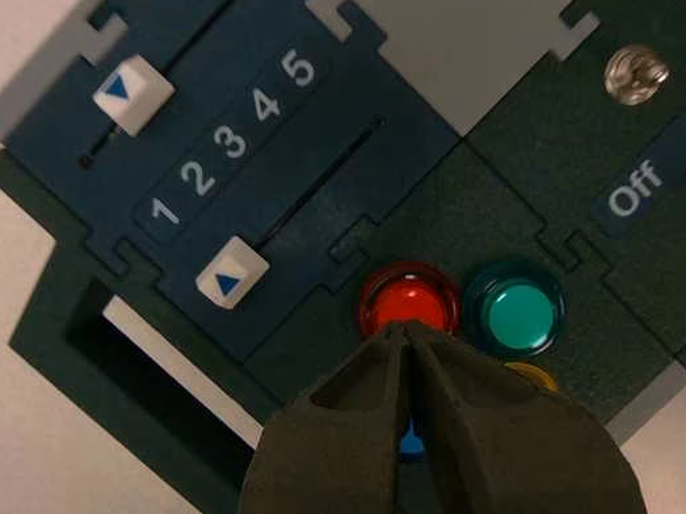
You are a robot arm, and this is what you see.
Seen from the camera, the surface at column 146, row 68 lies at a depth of 161 millimeters.
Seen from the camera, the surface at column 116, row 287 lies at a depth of 179 millimeters.
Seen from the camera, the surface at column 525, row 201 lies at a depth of 173 millimeters.
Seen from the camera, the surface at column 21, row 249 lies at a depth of 267 millimeters.
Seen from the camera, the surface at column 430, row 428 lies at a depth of 114 millimeters.
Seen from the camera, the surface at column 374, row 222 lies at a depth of 175 millimeters.
